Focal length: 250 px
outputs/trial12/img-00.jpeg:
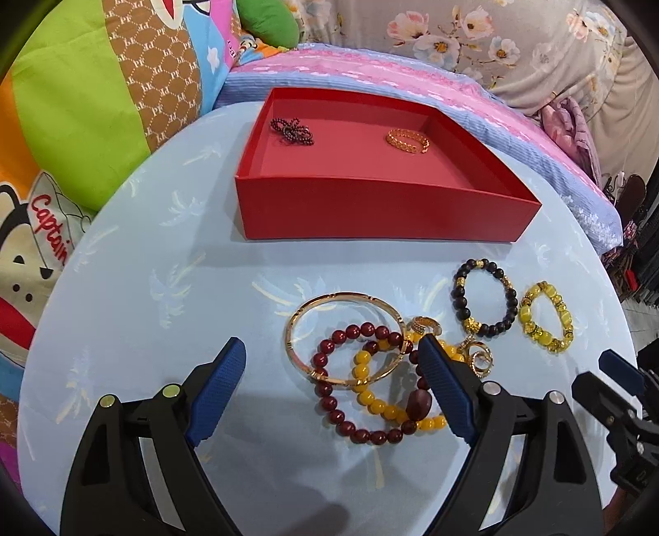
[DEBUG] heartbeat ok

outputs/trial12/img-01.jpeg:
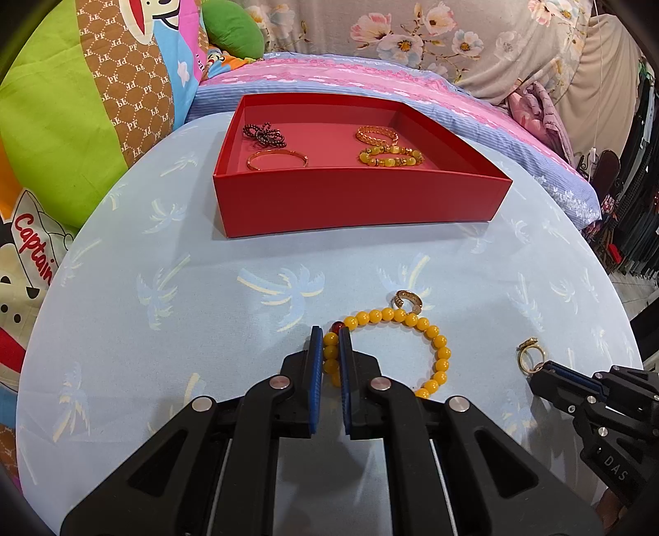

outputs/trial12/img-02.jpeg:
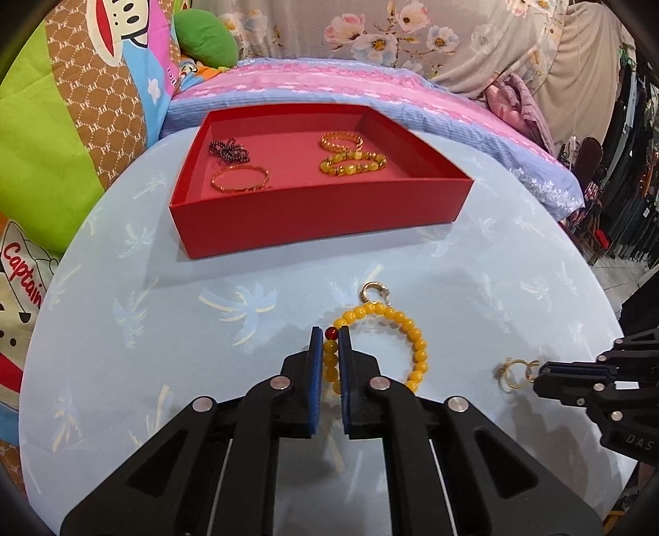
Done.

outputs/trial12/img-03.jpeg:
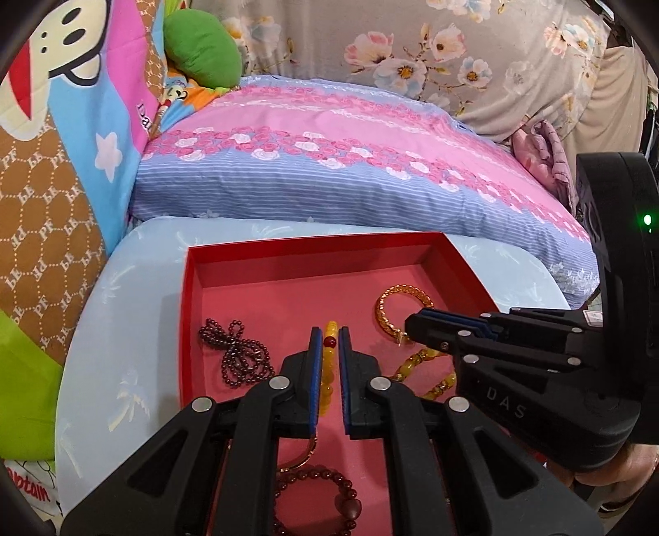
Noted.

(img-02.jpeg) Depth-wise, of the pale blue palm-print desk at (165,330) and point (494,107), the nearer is the pale blue palm-print desk at (165,330).
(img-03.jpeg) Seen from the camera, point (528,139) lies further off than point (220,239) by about 523 mm.
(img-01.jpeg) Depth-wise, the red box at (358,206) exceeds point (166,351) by 57 mm.
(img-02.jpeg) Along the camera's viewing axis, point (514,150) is 472 mm out.
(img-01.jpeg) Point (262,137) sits 264 mm from the camera.
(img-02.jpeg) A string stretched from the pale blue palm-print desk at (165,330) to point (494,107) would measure 1459 mm.
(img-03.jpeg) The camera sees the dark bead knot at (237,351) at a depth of 167 mm.
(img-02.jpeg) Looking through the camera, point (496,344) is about 149 mm away.
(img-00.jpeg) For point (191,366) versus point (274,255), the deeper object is point (274,255).
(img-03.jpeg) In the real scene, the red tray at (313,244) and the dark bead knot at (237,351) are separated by 103 mm, point to point.
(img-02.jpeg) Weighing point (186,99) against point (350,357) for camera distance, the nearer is point (350,357).
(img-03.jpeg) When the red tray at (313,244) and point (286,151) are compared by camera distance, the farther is point (286,151).
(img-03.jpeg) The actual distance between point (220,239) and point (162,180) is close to 138 mm.
